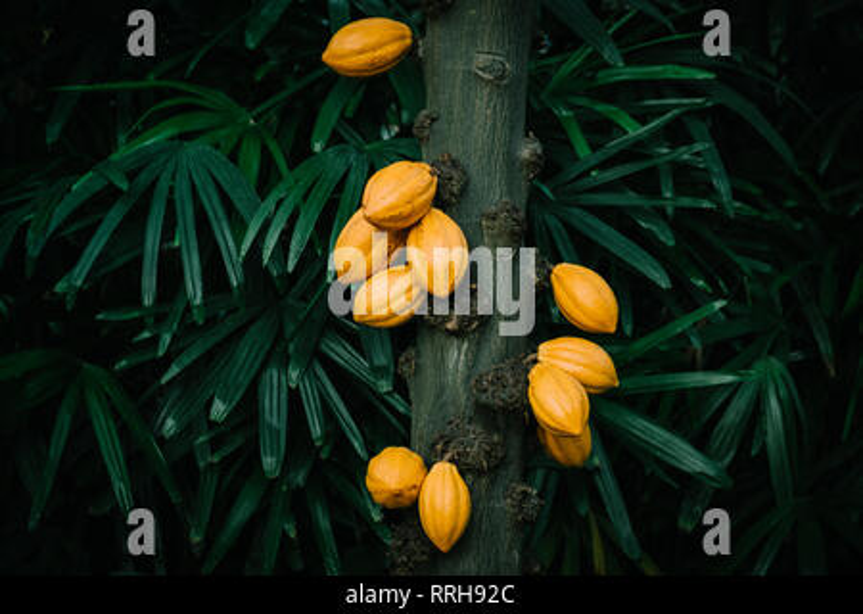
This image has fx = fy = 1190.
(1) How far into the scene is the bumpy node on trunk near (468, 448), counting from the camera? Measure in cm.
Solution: 189.0 cm
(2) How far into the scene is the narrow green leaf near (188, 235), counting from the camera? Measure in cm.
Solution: 231.5 cm
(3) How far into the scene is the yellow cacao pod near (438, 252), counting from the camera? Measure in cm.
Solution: 182.4 cm
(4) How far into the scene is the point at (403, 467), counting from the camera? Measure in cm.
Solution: 188.1 cm
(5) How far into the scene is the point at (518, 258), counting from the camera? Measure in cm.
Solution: 194.6 cm
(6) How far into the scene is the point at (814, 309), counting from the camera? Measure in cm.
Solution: 267.1 cm
